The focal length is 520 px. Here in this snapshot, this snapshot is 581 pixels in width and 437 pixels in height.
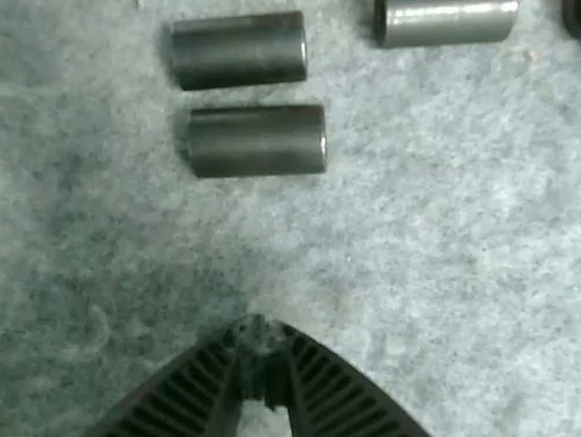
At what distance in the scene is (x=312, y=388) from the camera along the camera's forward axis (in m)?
0.10

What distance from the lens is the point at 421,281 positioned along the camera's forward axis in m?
0.14

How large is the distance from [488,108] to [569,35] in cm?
3.3

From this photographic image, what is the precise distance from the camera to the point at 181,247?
13.9cm

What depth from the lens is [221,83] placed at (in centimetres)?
14.2

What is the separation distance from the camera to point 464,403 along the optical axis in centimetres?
13.3

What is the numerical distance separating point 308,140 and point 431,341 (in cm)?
6.1

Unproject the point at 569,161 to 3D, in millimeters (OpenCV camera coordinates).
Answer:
(77, -16, 144)

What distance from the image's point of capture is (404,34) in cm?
13.9

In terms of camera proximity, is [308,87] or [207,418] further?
[308,87]

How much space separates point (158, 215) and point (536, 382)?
108mm

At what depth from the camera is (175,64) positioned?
13.8 centimetres

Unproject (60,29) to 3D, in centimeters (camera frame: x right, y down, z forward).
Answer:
(-6.5, -5.3, 15.3)

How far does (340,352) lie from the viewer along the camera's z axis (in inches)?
5.33

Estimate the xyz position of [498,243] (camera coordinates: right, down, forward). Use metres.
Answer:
(0.056, 0.007, 0.140)

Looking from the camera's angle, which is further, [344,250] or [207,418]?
[344,250]

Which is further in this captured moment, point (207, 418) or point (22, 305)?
point (22, 305)

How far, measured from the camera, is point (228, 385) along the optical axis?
0.338ft

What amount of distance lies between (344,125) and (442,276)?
1.92 inches

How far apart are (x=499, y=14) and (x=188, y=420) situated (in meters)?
0.12

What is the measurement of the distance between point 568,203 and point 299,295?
77 mm
